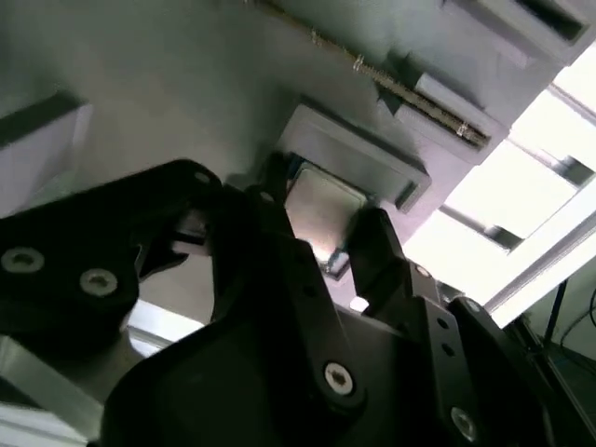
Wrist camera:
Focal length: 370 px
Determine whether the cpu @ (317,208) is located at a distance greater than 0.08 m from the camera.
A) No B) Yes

B

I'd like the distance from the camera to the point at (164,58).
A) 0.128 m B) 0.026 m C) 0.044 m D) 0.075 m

A

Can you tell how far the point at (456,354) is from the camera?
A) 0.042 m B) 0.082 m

B

